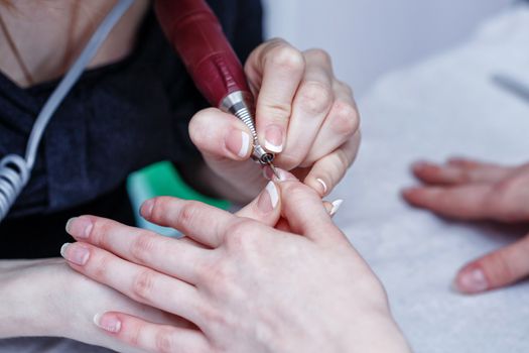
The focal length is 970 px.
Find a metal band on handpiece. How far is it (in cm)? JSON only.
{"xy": [247, 117], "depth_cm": 56.8}
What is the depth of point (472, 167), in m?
0.764
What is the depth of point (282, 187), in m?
0.551
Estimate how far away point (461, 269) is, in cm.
66.5
